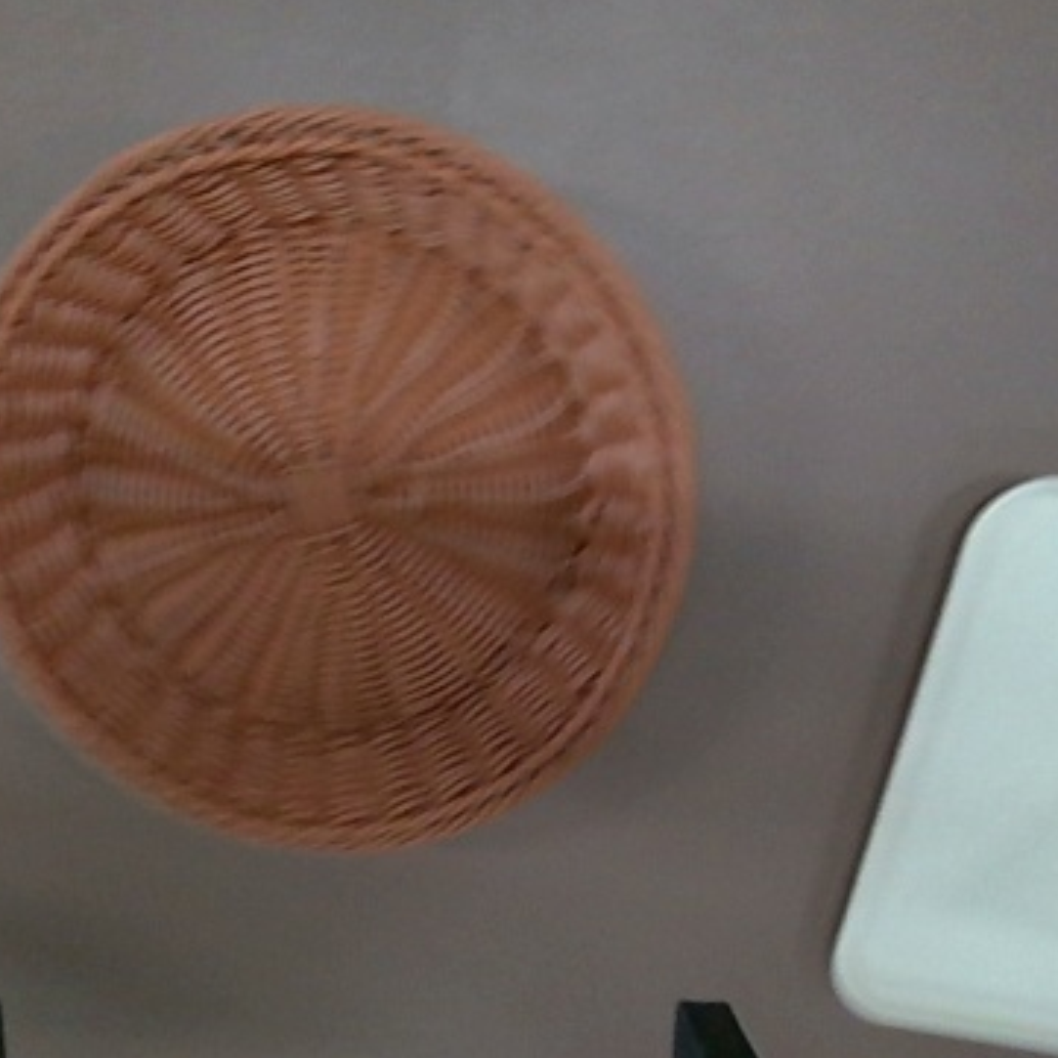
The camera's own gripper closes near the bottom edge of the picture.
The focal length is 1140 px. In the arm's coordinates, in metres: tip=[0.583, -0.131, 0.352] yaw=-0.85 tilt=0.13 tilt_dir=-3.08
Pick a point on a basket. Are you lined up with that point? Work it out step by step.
Basket: at (323, 479)
Spot straight below the gripper: (460, 565)
Error right in the picture ≈ -0.058 m
Error up in the picture ≈ 0.039 m
Picture right, in the arm's axes = (cos(yaw), sin(yaw)) = (cos(-0.85), sin(-0.85)) = (0.660, -0.751)
Picture up, in the arm's axes = (-sin(yaw), cos(yaw)) = (0.751, 0.660)
Move = error right × picture right + error up × picture up = -0.058 × (0.660, -0.751) + 0.039 × (0.751, 0.660) = (-0.009, 0.069) m
Target = tip + move = (0.583, -0.131) + (-0.009, 0.069) = (0.574, -0.062) m
Length of the move = √((-0.009)² + 0.069²) = 0.070 m
Lined up (within 0.02 m)? 0.070 ≥ 0.02, so no
